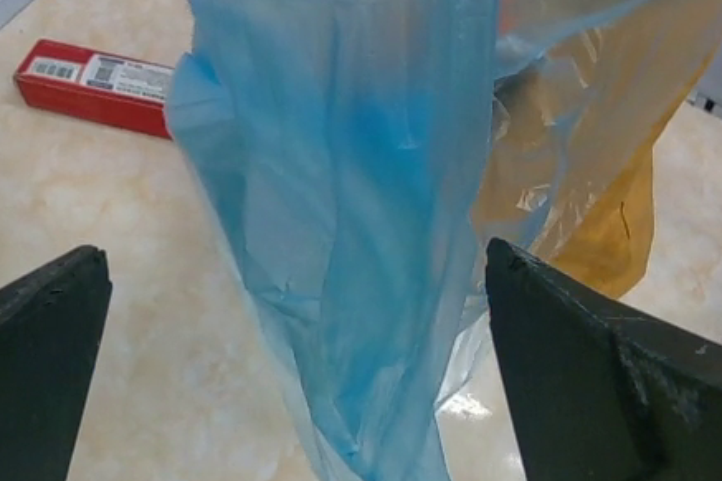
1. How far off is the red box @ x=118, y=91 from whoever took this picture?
I'd estimate 54.6 cm.
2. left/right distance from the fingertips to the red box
14.9 cm left, more or less.
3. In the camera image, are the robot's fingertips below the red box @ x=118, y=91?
Yes.
